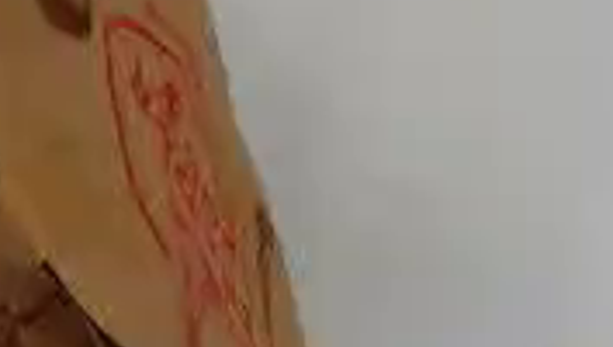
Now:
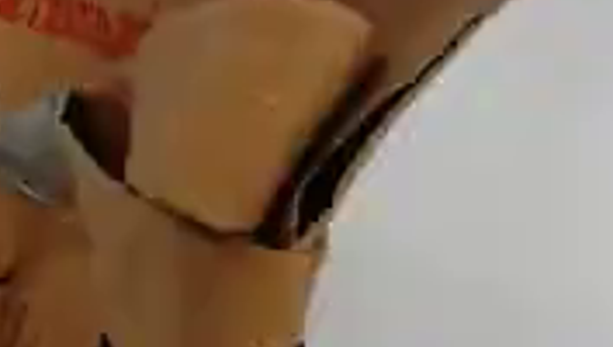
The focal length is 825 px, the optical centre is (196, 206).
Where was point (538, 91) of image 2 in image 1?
out of view
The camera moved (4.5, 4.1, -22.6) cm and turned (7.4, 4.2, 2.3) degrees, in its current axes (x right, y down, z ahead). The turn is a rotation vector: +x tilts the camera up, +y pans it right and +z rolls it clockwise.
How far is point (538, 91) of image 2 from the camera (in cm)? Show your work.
In image 1: out of view, so can't triangulate
Depth ~ 87.5 cm
